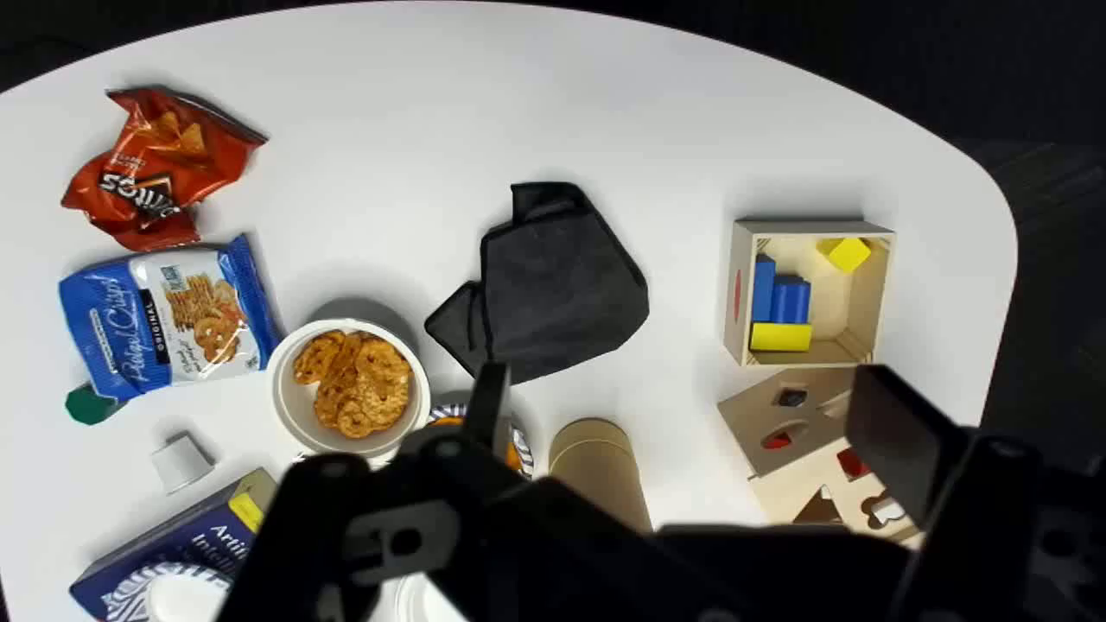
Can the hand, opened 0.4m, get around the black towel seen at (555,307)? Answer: yes
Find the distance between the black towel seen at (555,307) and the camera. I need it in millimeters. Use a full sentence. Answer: The distance from the camera to the black towel seen at (555,307) is 607mm.
